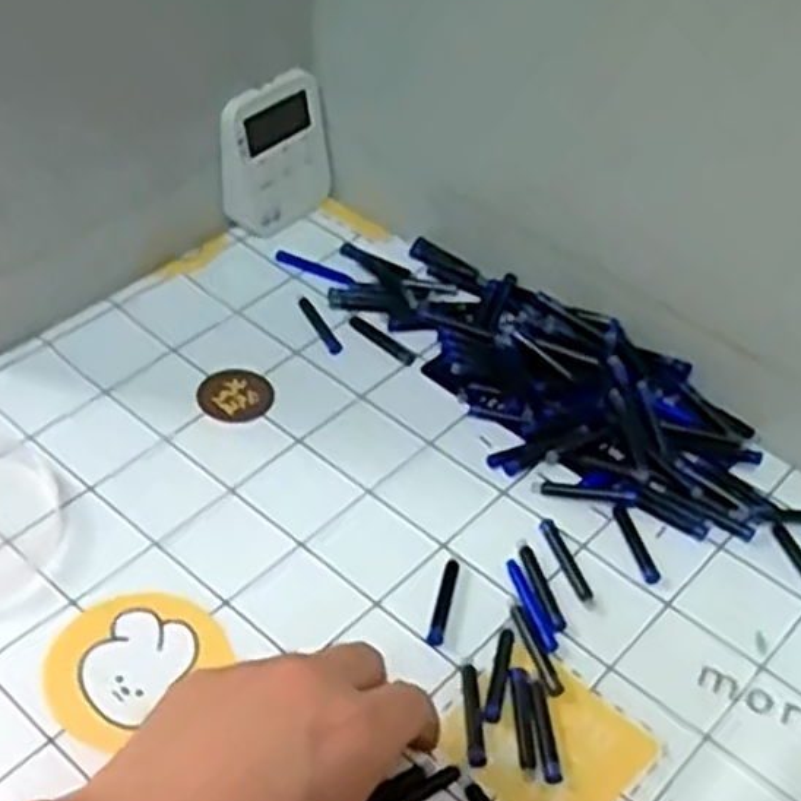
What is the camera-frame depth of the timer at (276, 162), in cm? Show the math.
Edges: (276, 77), (276, 232)
Physical size parallel to the image plane ≈ 9.5 cm
Size in pixels = 232 − 77 = 155 px
Focal length ≈ 1040 px
Distance from the camera = focal length × physical size / size in pixels = 1040 × 9.5 / 155 = 63.7 cm
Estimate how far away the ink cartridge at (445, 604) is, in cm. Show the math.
Edges: (452, 558), (433, 648)
Physical size parallel to the image plane ≈ 4.2 cm
Size in pixels = √((452 − 433)² + (648 − 558)²) = 92 px
Distance from the camera = focal length × physical size / size in pixels = 1040 × 4.2 / 92 = 47.5 cm
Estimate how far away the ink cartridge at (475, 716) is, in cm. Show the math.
Edges: (469, 664), (477, 768)
Physical size parallel to the image plane ≈ 4.4 cm
Size in pixels = √((477 − 469)² + (768 − 664)²) = 104 px
Distance from the camera = focal length × physical size / size in pixels = 1040 × 4.4 / 104 = 44.0 cm
